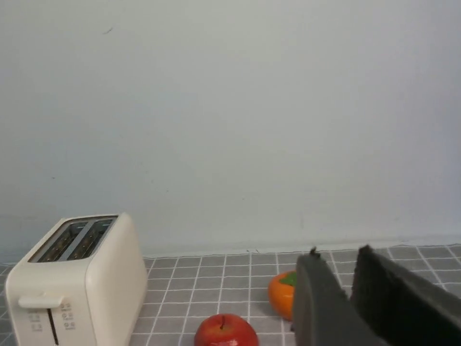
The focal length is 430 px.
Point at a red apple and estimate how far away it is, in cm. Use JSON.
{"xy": [224, 331], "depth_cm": 50.9}
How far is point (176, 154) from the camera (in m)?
0.785
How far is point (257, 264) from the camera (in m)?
0.762
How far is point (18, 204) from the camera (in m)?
0.889
